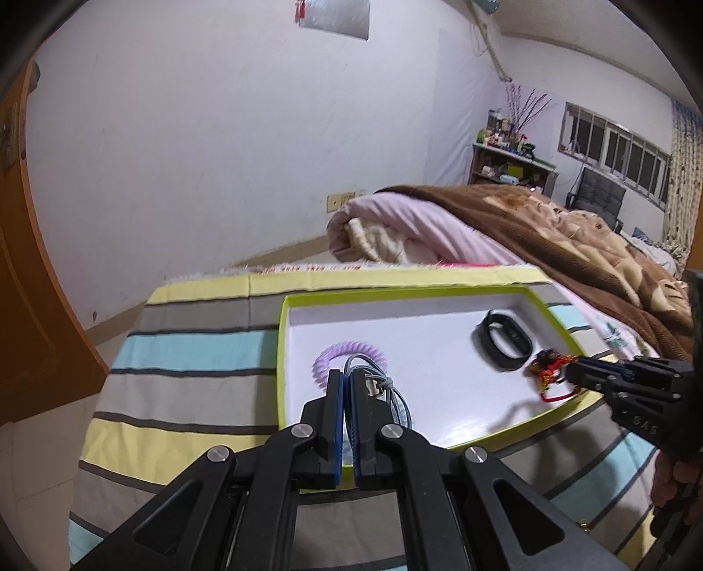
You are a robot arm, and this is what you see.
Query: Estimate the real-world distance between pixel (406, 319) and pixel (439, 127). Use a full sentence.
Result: Pixel (406, 319) and pixel (439, 127) sit about 186.7 cm from each other.
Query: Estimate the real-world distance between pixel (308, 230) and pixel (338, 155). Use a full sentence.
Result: Pixel (308, 230) and pixel (338, 155) sit about 41.7 cm from each other.
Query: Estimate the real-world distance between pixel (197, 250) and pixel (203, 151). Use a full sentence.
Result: Pixel (197, 250) and pixel (203, 151) sit about 41.8 cm from each other.
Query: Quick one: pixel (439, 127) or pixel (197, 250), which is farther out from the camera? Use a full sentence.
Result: Between pixel (197, 250) and pixel (439, 127), the one lying at greater depth is pixel (439, 127).
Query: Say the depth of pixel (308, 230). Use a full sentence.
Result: The estimated depth of pixel (308, 230) from the camera is 133.3 cm.
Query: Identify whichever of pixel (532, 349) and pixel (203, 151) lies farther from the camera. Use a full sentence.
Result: Of pixel (532, 349) and pixel (203, 151), the one sitting further away is pixel (203, 151).
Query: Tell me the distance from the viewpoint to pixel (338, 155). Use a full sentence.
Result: The range from the camera to pixel (338, 155) is 119.2 cm.
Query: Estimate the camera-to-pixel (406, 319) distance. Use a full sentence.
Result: The estimated depth of pixel (406, 319) from the camera is 26.5 cm.
